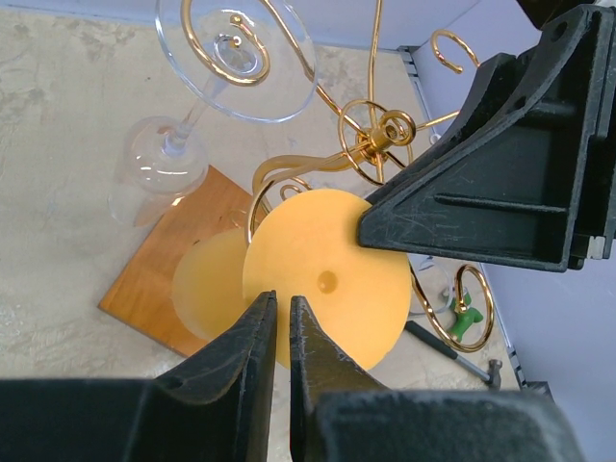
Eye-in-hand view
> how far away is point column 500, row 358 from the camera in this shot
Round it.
About 0.76 metres
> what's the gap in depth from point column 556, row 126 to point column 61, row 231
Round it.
About 0.27 metres
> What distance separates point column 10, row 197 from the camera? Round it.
About 0.41 metres
